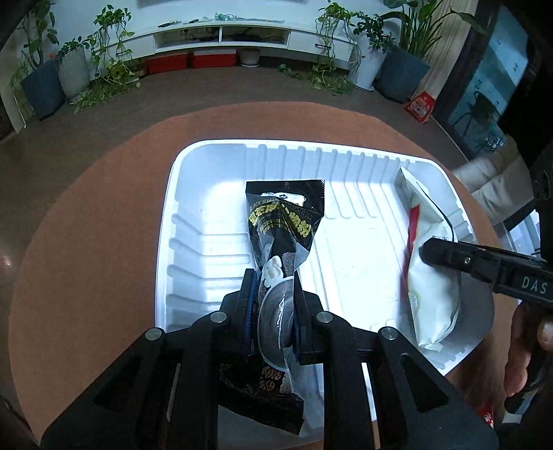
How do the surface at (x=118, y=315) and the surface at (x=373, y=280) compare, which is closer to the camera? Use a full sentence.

Measured from the camera, the closer of the surface at (x=118, y=315) and the surface at (x=373, y=280) is the surface at (x=118, y=315).

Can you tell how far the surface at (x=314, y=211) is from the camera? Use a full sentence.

The picture puts the surface at (x=314, y=211) at a depth of 136 millimeters.

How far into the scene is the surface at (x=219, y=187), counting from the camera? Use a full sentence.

The distance between the camera and the surface at (x=219, y=187) comes out to 176 millimeters.

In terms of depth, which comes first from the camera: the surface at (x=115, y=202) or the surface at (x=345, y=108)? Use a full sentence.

Of the surface at (x=115, y=202) and the surface at (x=345, y=108), the lower depth value goes to the surface at (x=115, y=202).

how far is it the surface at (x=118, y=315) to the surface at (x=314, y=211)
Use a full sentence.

The straight-line distance between the surface at (x=118, y=315) and the surface at (x=314, y=211) is 157 millimeters.

